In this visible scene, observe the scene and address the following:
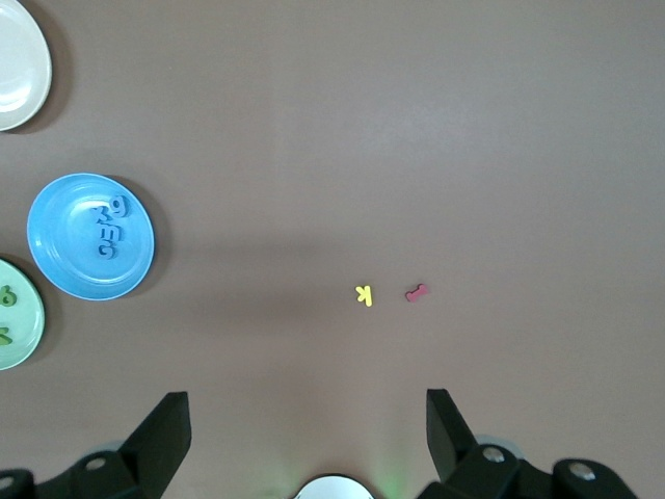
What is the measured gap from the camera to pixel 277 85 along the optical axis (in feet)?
1.917

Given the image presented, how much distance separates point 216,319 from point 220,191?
0.208 meters

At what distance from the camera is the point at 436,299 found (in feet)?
2.086

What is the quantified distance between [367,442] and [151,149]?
59.5 centimetres

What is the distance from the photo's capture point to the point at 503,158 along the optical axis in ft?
1.938

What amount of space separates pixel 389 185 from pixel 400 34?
0.211 metres

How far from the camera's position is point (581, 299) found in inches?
24.66

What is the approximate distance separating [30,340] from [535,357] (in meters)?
0.830

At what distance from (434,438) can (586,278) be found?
1.970 ft

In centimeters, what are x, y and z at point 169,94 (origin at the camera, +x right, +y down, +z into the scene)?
(-24.5, -23.3, 59.2)

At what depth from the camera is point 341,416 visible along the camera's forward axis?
68.2 cm

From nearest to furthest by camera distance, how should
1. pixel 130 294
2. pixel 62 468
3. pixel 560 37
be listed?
pixel 560 37 < pixel 130 294 < pixel 62 468

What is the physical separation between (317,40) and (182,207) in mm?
320

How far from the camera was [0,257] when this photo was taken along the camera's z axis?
25.63 inches

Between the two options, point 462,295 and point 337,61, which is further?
point 462,295

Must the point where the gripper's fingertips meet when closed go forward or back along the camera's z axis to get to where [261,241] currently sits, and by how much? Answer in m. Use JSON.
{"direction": "forward", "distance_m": 0.466}

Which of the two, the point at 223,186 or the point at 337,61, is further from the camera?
the point at 223,186

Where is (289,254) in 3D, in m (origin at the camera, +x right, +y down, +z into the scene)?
(-0.071, 0.005, 0.631)

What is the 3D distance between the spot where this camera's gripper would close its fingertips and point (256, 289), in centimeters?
49.4

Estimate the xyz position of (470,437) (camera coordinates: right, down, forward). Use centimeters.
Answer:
(3.9, 5.4, 11.5)

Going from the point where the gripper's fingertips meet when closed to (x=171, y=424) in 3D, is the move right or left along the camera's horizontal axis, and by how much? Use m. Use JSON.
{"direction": "left", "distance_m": 0.043}

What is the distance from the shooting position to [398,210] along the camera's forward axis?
61.2 centimetres

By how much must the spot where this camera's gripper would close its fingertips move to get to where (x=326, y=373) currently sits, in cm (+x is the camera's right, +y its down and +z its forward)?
(-0.3, 14.4, 50.4)

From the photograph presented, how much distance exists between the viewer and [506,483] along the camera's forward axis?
0.093 m

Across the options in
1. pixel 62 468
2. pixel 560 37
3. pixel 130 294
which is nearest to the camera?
pixel 560 37

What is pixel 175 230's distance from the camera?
2.070 ft

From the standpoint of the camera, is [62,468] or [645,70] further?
[62,468]
